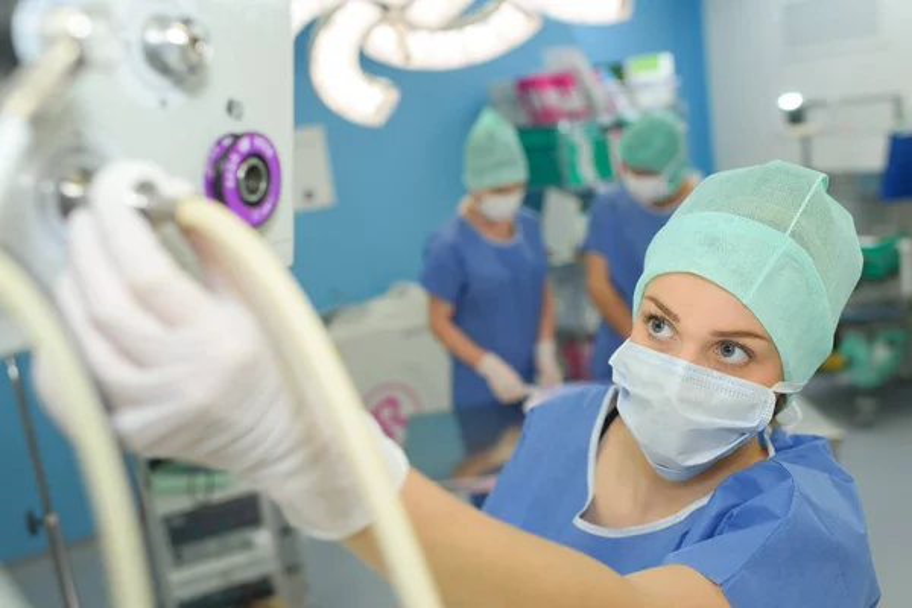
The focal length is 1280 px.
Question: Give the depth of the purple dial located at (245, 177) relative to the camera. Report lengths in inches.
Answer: 34 inches

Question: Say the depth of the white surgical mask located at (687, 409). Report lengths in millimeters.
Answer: 1162 millimeters

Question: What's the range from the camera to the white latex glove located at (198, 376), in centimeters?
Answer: 73 centimeters

